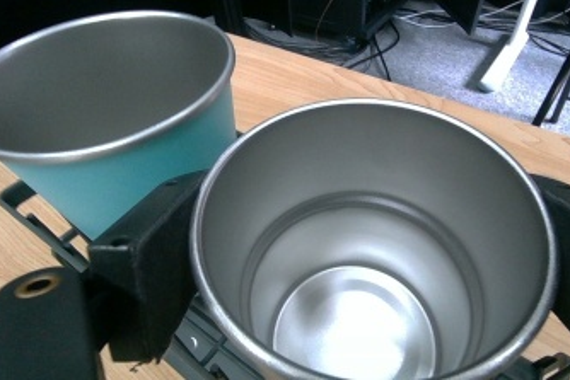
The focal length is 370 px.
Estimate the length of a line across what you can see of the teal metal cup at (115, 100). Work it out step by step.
Physical size ≈ 7.7 cm
Opposite edges: (9, 166), (225, 34)
Size in the image = √((225 − 9)² + (166 − 34)²) = 253 px
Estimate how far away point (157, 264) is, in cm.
6.7
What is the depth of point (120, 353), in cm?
6.6
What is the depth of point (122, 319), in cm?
6.4
